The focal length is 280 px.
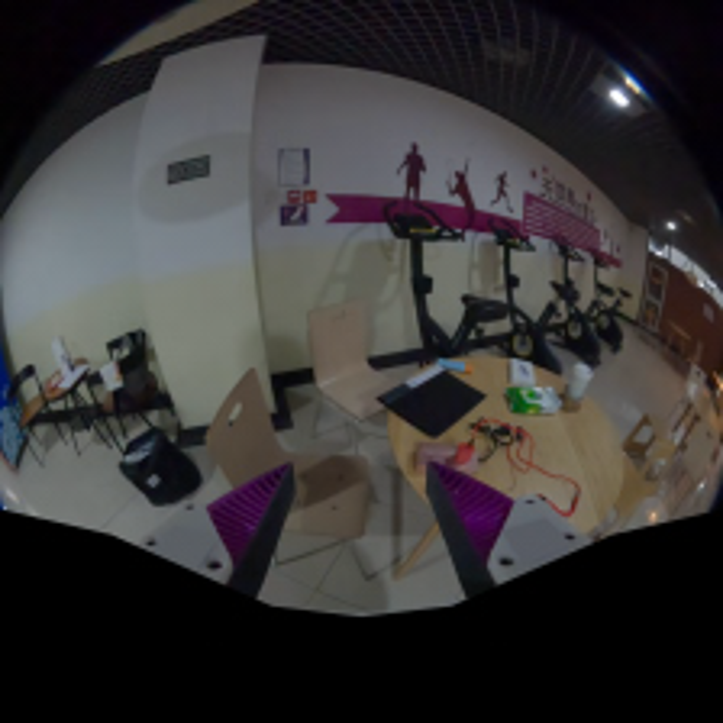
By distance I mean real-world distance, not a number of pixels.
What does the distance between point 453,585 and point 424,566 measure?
7.35 inches

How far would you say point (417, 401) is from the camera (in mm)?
897

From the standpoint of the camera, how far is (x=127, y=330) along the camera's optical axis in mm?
1505

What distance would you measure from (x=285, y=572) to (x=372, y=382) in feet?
3.81

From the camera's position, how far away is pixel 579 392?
82.6 centimetres

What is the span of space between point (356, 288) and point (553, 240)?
2.69 metres

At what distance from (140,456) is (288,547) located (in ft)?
3.05

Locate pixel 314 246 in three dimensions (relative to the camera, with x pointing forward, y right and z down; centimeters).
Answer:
(192.4, -34.3, -82.6)

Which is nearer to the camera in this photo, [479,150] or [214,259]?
[214,259]

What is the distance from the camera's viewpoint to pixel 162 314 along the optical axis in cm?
127.3

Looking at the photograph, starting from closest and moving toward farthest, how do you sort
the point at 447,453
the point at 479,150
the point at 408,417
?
the point at 447,453 → the point at 408,417 → the point at 479,150

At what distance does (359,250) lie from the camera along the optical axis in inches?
81.01

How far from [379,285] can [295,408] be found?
1.18 meters

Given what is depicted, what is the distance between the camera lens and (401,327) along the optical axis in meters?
2.54

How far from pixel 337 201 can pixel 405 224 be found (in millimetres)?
532

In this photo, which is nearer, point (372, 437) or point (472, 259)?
point (372, 437)

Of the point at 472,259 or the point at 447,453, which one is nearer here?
the point at 447,453

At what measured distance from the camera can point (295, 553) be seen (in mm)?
1082

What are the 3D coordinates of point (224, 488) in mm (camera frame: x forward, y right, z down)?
(1388, -806, 753)

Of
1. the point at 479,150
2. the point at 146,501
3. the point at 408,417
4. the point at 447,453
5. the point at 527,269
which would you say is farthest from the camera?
the point at 527,269

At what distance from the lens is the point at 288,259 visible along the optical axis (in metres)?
1.90

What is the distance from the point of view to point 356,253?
206.1cm

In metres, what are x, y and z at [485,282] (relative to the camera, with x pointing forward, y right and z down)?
(2.637, 1.275, -0.803)
